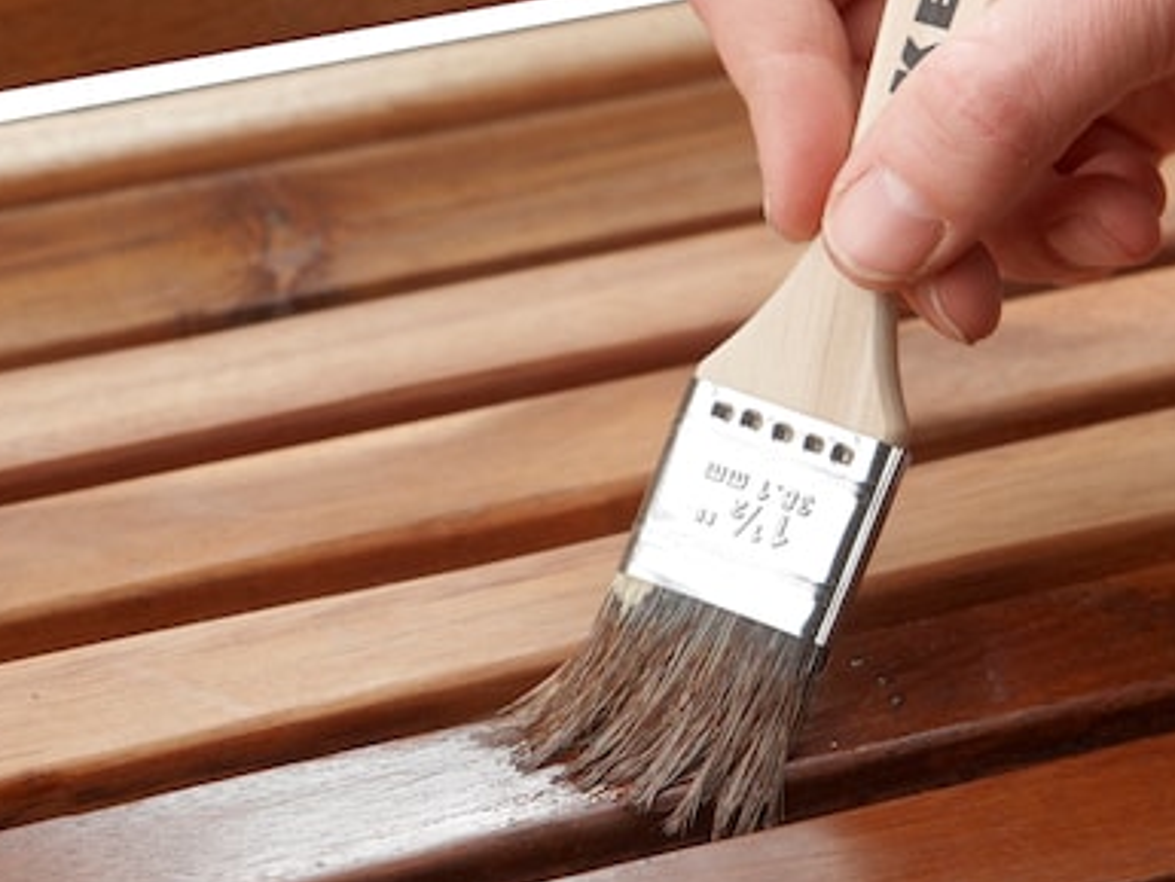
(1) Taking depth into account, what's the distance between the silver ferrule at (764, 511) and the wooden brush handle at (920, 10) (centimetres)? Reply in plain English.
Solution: Roughly 8.9 cm in a straight line.
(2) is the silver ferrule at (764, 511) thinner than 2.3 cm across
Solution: no
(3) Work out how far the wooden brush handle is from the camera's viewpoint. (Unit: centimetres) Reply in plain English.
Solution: It's about 80.5 cm away.
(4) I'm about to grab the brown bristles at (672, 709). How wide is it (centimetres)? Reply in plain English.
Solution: Just about 4.6 cm.
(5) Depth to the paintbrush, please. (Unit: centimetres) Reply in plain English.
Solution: Depth: 79.2 cm.
